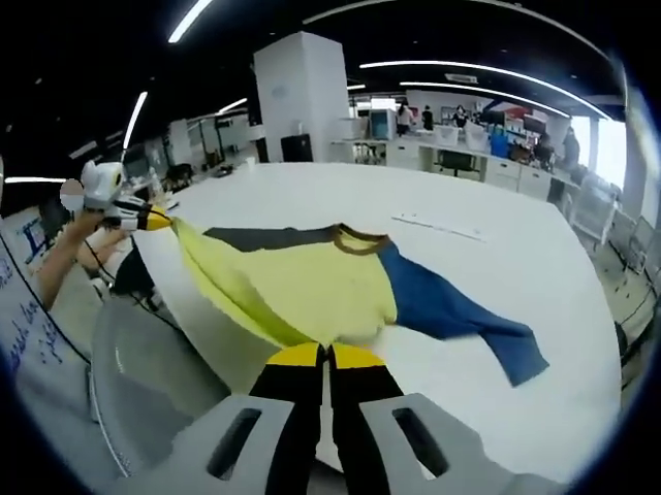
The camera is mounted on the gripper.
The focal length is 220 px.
Input: The spot at column 286, row 99 and the yellow shirt at column 310, row 284: which is further from the camera?
Output: The spot at column 286, row 99
Input: Report the point-to-point distance between the spot at column 320, row 75 and the yellow shirt at column 310, row 284. (in feet) Round it.
Output: 11 ft
Input: The spot at column 290, row 71 nearer to the lens than the spot at column 201, row 356? Answer yes or no.
Output: No
